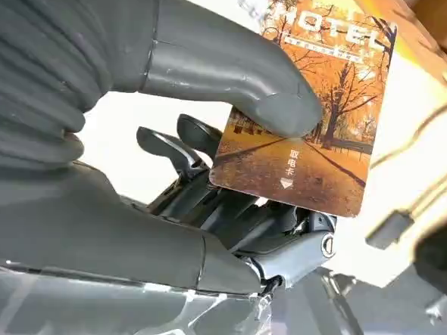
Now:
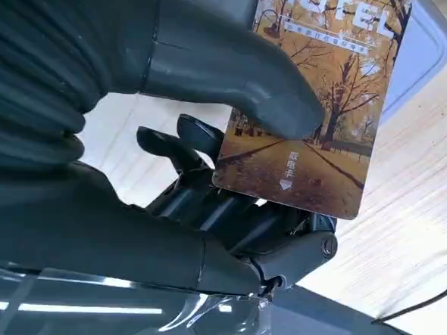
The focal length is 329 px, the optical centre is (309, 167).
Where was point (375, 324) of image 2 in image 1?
hidden
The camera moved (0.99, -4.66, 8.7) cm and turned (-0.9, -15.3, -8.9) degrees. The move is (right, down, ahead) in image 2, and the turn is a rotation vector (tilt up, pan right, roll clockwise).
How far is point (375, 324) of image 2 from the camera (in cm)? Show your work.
In image 1: hidden, so can't triangulate
Estimated depth ≈ 34.7 cm
